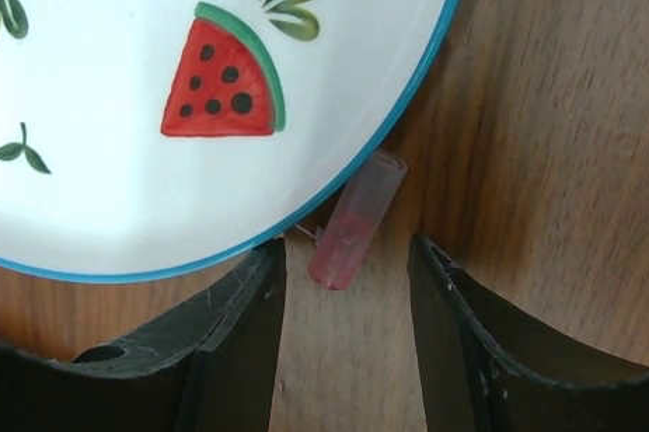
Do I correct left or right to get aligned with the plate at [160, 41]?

The answer is left.

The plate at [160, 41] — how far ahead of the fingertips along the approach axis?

The plate at [160, 41]: 38 millimeters.

